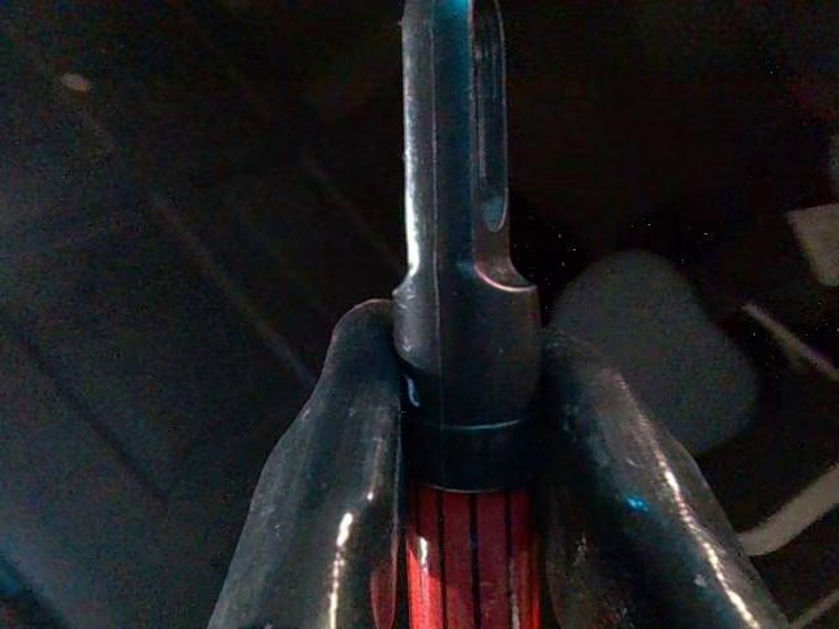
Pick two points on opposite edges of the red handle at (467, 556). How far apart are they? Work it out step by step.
Real size ~ 2.0 cm
Edges: (408, 556), (534, 556)
Size in pixels = 534 - 408 = 126 px
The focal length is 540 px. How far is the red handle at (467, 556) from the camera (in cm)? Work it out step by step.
Depth = focal length * real size / size in pixels = 540 * 2.0 / 126 = 8.6 cm
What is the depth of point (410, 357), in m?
0.076
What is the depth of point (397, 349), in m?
0.078
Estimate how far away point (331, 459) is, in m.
0.061
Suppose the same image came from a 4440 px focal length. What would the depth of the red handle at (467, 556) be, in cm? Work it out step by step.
Depth = focal length * real size / size in pixels = 4440 * 2.0 / 126 = 70.5 cm
